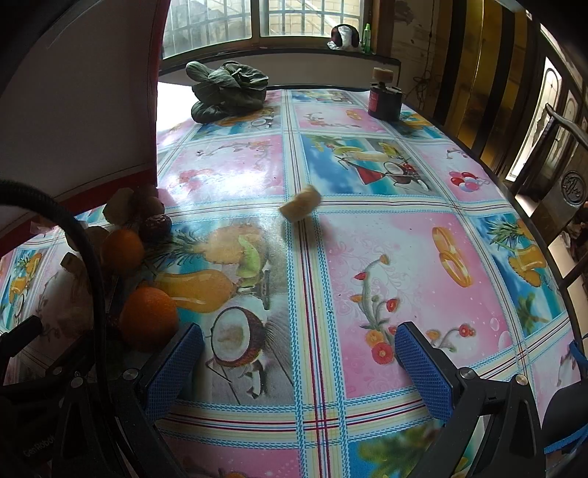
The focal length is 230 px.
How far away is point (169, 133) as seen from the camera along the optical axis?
0.28 meters

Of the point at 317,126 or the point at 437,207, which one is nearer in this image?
the point at 437,207

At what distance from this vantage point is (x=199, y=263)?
0.14 metres

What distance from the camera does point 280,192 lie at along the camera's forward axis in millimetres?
177

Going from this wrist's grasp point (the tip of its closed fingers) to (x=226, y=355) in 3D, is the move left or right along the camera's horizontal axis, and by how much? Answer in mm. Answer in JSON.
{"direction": "left", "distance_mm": 37}

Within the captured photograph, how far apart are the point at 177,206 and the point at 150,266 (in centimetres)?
6.0

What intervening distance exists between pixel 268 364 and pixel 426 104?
1528mm

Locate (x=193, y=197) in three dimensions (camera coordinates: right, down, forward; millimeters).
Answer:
(-88, -56, 177)

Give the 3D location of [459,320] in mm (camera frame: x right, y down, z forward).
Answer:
(102, 37, 111)

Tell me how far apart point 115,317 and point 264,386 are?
0.351 ft

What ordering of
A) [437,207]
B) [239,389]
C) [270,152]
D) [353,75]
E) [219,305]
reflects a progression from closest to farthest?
[239,389]
[219,305]
[437,207]
[270,152]
[353,75]

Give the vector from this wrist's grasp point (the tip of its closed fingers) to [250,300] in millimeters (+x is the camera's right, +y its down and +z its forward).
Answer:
(-26, -15, -5)

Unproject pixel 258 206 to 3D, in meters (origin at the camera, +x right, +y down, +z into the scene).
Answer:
(-0.029, -0.042, 0.168)

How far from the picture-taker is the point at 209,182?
189 millimetres

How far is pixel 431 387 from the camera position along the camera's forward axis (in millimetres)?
67

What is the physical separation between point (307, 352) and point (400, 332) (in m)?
0.05

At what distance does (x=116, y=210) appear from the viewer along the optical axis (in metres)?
0.14

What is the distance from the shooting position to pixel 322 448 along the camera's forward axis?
78mm

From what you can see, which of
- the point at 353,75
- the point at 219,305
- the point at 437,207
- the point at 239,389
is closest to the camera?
the point at 239,389

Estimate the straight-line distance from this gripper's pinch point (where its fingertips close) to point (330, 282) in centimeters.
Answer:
3.1

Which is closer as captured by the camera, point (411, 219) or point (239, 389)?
point (239, 389)

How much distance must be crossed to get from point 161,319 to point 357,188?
17.3cm

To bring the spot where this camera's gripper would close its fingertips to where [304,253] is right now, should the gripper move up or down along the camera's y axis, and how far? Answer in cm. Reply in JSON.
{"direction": "up", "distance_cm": 4.2}

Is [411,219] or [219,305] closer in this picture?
[219,305]

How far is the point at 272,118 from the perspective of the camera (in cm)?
28.4

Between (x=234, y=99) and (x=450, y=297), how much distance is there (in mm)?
382

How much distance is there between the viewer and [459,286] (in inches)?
4.92
